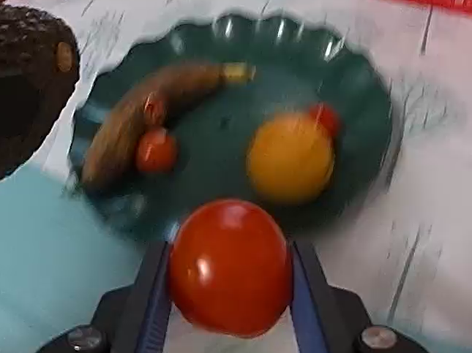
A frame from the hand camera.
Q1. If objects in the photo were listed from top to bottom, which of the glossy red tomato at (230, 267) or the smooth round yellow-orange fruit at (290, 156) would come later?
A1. the glossy red tomato

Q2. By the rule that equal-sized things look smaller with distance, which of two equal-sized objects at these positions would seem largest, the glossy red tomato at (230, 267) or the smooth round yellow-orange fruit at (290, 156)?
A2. the glossy red tomato

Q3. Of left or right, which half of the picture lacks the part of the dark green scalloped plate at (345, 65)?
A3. left

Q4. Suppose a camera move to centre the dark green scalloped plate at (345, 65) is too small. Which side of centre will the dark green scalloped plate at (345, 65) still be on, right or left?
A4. right

